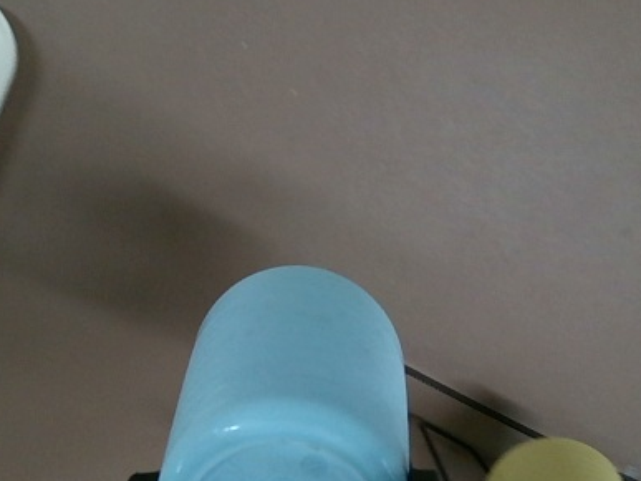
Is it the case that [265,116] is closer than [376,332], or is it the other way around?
[376,332]

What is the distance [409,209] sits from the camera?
0.395 m

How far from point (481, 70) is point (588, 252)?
0.134m

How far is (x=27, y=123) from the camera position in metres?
0.374

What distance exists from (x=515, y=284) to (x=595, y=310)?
5.7cm

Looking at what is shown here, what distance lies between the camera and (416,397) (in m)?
0.415

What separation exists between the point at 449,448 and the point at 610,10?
290mm

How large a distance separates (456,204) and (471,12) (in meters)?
0.113

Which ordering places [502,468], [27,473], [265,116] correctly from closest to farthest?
[502,468], [265,116], [27,473]

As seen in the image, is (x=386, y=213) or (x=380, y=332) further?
(x=386, y=213)

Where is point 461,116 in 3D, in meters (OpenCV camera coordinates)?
(0.085, -0.074, 0.387)

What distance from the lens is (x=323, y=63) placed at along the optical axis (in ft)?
1.237

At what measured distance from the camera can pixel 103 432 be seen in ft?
1.334

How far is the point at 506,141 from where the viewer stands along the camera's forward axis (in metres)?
0.391

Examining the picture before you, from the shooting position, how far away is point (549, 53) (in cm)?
38.3

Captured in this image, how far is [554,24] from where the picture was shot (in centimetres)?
38.0

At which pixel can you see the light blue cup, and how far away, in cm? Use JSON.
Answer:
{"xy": [284, 450], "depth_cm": 13.2}

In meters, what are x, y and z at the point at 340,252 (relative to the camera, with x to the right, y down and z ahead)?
(0.012, 0.008, 0.397)
